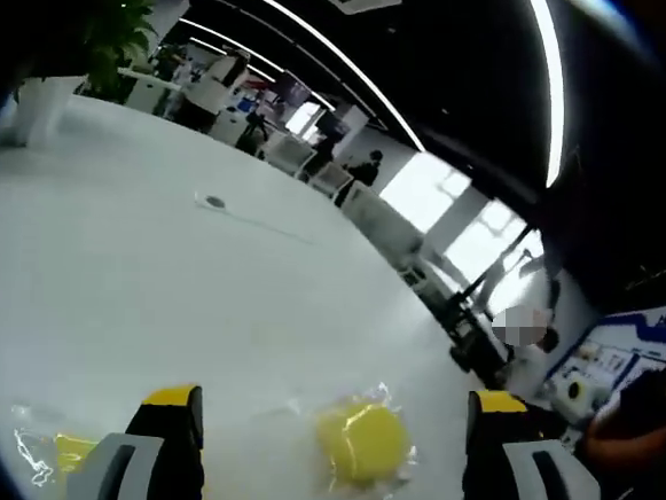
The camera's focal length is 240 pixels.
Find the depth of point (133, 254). Approximately 18.6 centimetres.
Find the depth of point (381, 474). Approximately 13.7 centimetres.
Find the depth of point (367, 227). Approximately 113.0 centimetres.
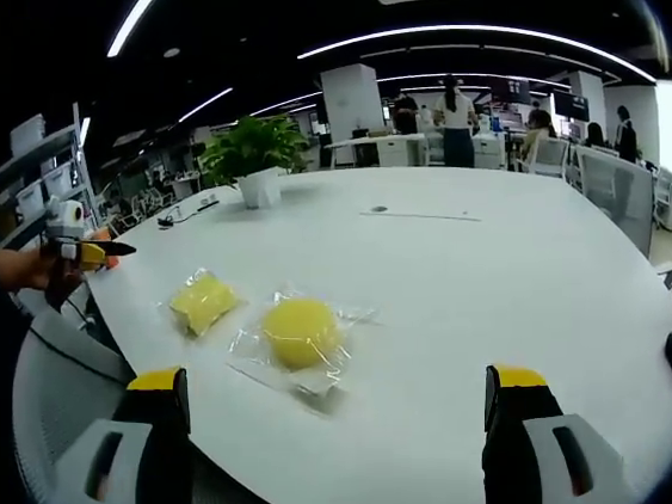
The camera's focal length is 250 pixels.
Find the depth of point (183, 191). Approximately 513.4 centimetres.
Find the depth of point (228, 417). Approximately 18.9 centimetres.
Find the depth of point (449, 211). Approximately 61.0 centimetres.
